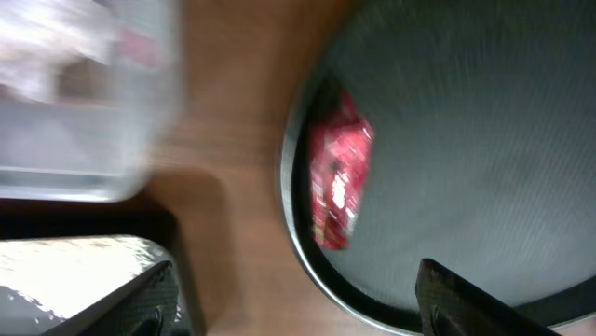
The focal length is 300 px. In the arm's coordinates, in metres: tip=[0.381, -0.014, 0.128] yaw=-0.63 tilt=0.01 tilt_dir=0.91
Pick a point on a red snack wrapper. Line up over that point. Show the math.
Red snack wrapper: pixel (342, 136)
Spot straight below the gripper: (298, 138)
Offset right in the image: about 0.026 m
Offset up in the image: about 0.010 m
Image right, in the arm's axes = (cos(yaw), sin(yaw)) = (cos(-0.63), sin(-0.63)) = (0.808, -0.589)
Image up, in the arm's axes = (-sin(yaw), cos(yaw)) = (0.589, 0.808)
Move = offset right * image right + offset up * image up = 0.026 * (0.808, -0.589) + 0.010 * (0.589, 0.808) = (0.027, -0.007) m
Goal = tip + move = (0.381, -0.014) + (0.027, -0.007) = (0.408, -0.021) m
Distance to move = sqrt(0.027^2 + (-0.007)^2) = 0.028 m
Lined up already (within 0.02 m)? 0.028 >= 0.02, so no
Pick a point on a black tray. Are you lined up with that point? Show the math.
Black tray: pixel (467, 74)
Spot straight below the gripper: (298, 138)
Offset right in the image: about 0.111 m
Offset up in the image: about 0.043 m
Image right, in the arm's axes = (cos(yaw), sin(yaw)) = (cos(-0.63), sin(-0.63)) = (0.808, -0.589)
Image up, in the arm's axes = (-sin(yaw), cos(yaw)) = (0.589, 0.808)
Move = offset right * image right + offset up * image up = 0.111 * (0.808, -0.589) + 0.043 * (0.589, 0.808) = (0.115, -0.031) m
Goal = tip + move = (0.381, -0.014) + (0.115, -0.031) = (0.496, -0.045) m
Distance to move = sqrt(0.115^2 + (-0.031)^2) = 0.119 m
Lined up (within 0.02 m)? 0.119 >= 0.02, so no
